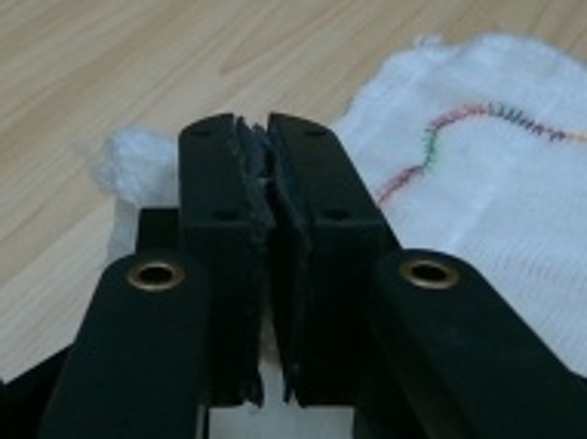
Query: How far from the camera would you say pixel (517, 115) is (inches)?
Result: About 9.2 in from the camera.
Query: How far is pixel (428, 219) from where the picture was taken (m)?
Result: That's 0.208 m.
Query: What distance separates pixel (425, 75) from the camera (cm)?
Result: I'd estimate 24.0 cm.
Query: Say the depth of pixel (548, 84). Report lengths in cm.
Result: Its depth is about 24.0 cm.
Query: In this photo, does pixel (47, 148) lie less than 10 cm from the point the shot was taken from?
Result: No
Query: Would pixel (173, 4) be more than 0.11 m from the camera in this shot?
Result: Yes
